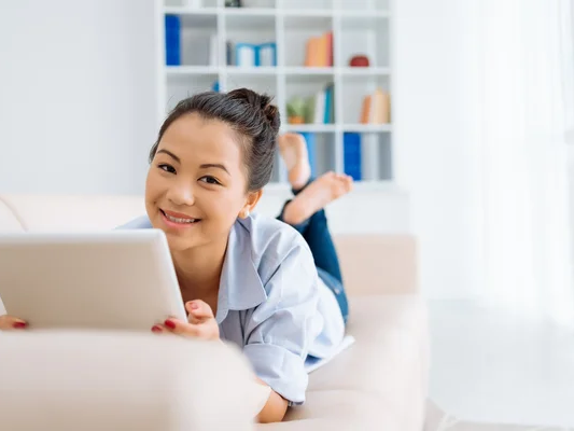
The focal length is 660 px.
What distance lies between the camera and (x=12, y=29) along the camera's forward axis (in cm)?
379

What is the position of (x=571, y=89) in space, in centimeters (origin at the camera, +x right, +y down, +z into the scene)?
(140, -62, 329)

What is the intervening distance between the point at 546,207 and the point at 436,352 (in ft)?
4.06

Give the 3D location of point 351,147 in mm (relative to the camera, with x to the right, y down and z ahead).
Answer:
(371, -392, 3815)

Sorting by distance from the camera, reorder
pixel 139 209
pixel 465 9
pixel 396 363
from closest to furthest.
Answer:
pixel 396 363 → pixel 139 209 → pixel 465 9

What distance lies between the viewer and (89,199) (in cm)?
158

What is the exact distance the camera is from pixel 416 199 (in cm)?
433

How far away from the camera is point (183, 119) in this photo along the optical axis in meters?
1.05

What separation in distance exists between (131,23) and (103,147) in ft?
2.47

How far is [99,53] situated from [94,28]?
15cm

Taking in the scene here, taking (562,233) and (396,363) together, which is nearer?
(396,363)

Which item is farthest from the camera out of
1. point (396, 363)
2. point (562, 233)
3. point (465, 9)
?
point (465, 9)

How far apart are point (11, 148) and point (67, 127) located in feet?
1.08

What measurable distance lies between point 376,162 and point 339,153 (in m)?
0.22

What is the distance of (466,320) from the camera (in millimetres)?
3658

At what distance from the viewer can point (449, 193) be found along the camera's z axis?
4326mm

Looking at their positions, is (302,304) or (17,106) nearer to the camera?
(302,304)

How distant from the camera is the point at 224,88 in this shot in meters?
3.70

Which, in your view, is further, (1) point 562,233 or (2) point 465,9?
(2) point 465,9

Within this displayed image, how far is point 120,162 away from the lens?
395 centimetres

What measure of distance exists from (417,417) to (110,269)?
933mm

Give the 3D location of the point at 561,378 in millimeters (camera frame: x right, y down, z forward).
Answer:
(964, 573, 2339)

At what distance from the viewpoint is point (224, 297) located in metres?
1.10
